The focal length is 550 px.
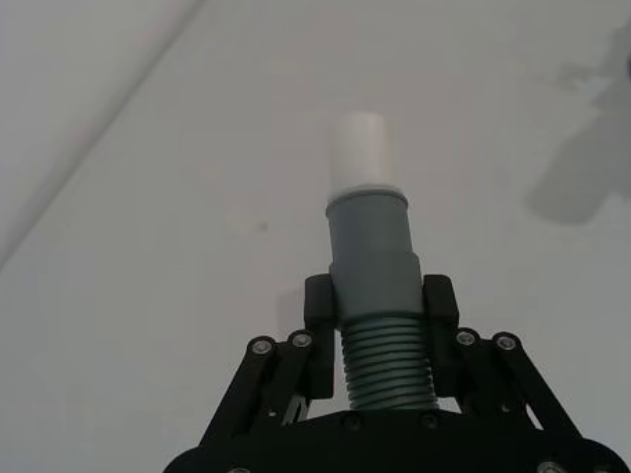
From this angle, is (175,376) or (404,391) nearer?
(404,391)

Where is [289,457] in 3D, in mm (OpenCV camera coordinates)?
(-5, 46, 114)

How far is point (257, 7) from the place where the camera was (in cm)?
47.1

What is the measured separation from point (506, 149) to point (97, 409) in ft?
0.893

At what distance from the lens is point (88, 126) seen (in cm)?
42.2

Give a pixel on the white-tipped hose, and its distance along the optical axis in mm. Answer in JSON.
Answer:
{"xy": [369, 251], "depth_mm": 168}

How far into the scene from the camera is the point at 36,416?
312 millimetres

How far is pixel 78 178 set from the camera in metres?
0.412

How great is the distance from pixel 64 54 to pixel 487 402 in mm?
373

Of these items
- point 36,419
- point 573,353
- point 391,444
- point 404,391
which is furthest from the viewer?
point 36,419

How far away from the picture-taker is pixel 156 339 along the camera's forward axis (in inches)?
12.50

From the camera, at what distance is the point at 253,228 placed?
34.3 centimetres

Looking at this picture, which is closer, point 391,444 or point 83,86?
point 391,444

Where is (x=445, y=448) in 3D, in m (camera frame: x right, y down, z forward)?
(0.027, 0.044, 0.112)

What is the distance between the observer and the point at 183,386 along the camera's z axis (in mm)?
296

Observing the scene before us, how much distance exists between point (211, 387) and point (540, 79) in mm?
269

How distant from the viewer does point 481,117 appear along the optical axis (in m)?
0.335

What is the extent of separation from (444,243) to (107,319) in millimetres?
203
